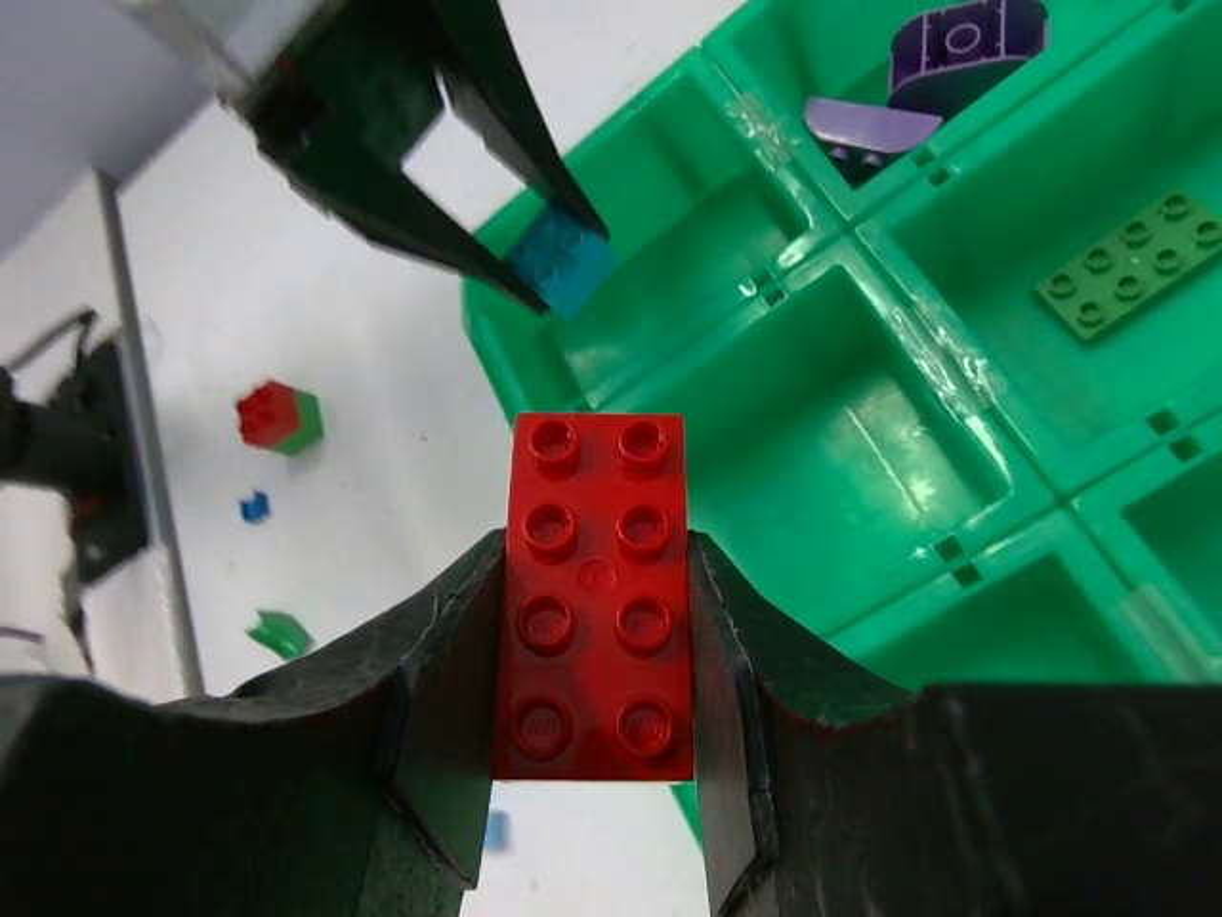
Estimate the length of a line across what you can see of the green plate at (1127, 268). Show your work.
Physical span ≈ 3.1 cm
Edge pixels: (1112, 232), (1157, 296)
Span in the image = sqrt((1157 - 1112)^2 + (296 - 232)^2) = 78 px
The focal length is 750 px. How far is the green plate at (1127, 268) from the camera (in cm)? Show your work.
Distance from the camera = focal length * physical span / span in the image = 750 * 3.1 / 78 = 29.8 cm
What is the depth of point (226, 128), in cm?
62.4
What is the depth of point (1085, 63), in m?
0.252
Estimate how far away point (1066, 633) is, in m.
0.284
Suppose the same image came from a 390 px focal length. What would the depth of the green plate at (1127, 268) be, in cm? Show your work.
Distance from the camera = focal length * physical span / span in the image = 390 * 3.1 / 78 = 15.5 cm
